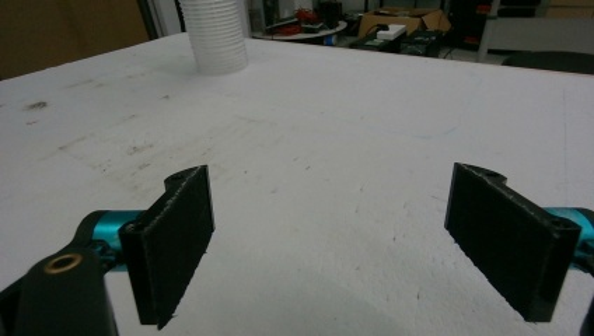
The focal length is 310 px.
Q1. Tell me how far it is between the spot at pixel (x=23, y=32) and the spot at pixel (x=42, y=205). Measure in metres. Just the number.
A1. 1.60

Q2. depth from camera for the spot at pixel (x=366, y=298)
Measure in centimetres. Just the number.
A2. 14

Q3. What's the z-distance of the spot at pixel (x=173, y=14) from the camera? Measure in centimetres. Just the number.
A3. 190

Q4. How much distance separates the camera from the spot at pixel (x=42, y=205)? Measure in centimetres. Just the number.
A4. 21

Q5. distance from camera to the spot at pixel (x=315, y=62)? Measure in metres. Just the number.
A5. 0.41

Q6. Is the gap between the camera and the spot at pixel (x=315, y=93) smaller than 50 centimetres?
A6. Yep

